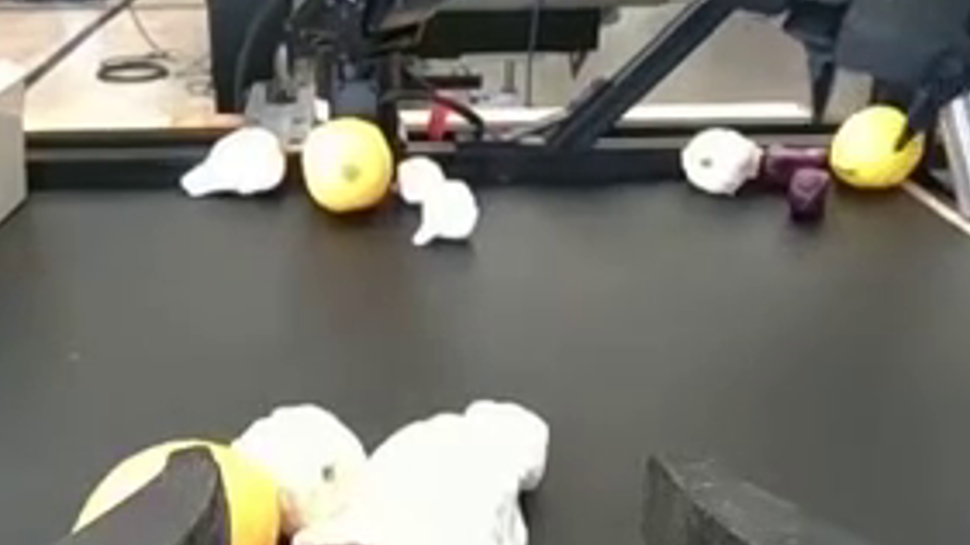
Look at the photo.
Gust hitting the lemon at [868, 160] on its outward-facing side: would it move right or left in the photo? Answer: left
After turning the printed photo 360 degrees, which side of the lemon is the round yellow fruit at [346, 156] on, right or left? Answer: left
